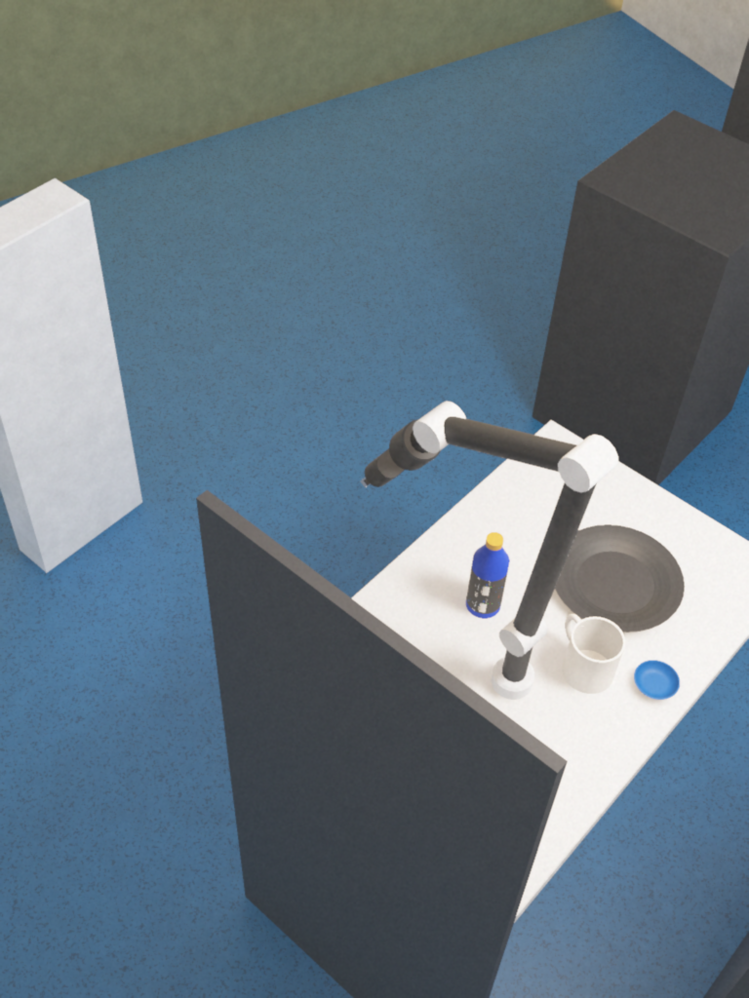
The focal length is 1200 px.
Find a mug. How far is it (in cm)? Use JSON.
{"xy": [595, 646], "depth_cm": 209.5}
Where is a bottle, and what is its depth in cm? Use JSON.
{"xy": [488, 578], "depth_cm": 205.5}
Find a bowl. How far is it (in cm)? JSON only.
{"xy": [656, 679], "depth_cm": 207.3}
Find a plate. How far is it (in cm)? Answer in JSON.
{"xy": [621, 578], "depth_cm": 221.1}
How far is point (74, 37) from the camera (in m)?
3.95
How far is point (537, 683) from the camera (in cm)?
206.5
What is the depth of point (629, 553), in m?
2.25
